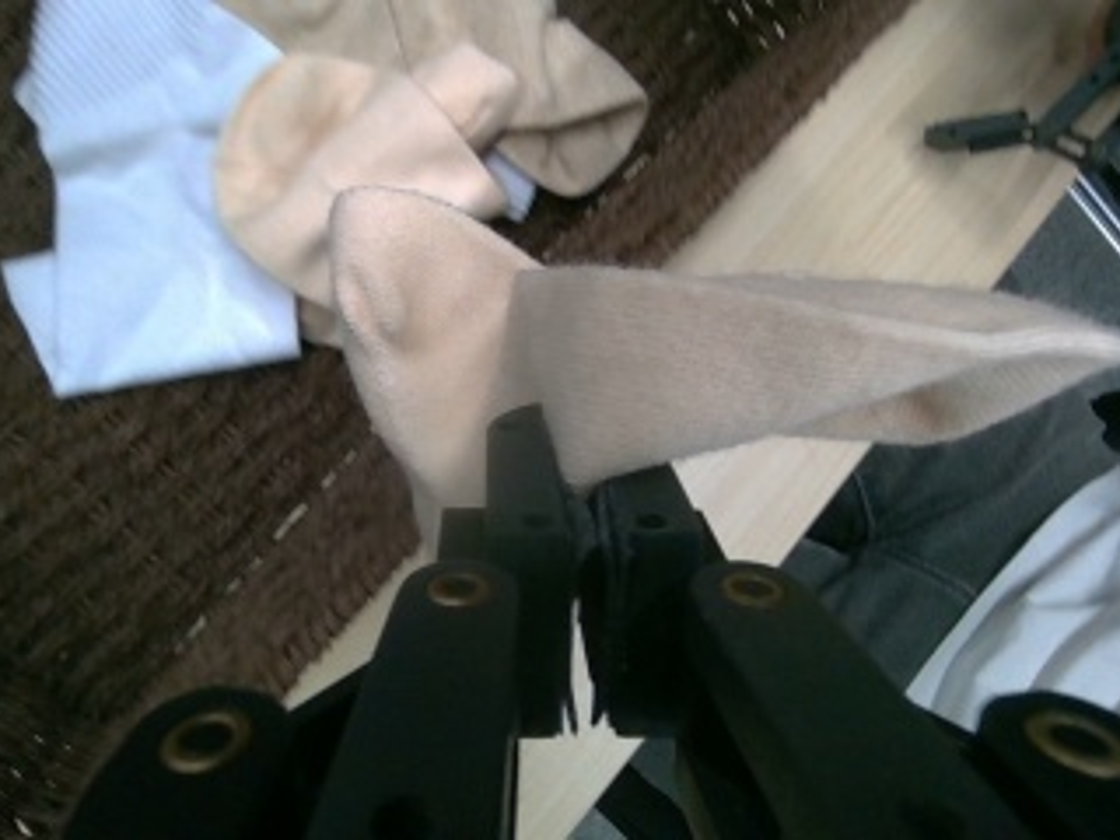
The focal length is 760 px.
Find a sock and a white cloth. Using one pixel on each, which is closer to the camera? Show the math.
Sock: pixel (344, 124), depth ≈ 26.3 cm
White cloth: pixel (1093, 624), depth ≈ 42.9 cm
Depths: 26.3 < 42.9
Closer to the camera: sock
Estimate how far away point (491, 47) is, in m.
0.273
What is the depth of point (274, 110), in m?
0.256
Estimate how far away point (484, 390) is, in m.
0.140
